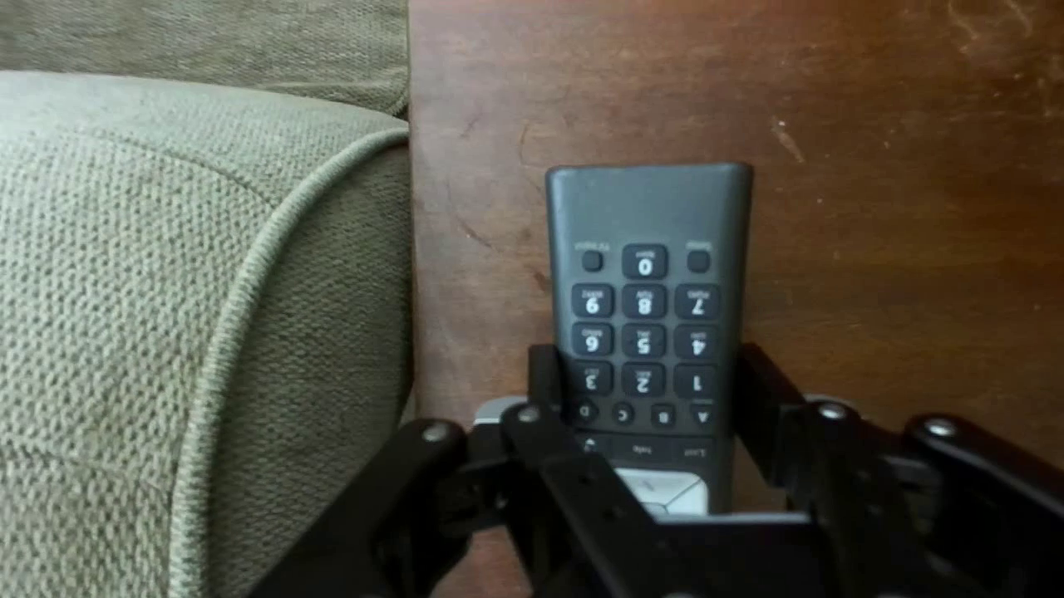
length the black remote control please
0.076 m
Estimate how far from the lens the black remote control is.
0.146 m
Can you estimate how wide the black remote control actually is?
0.046 m
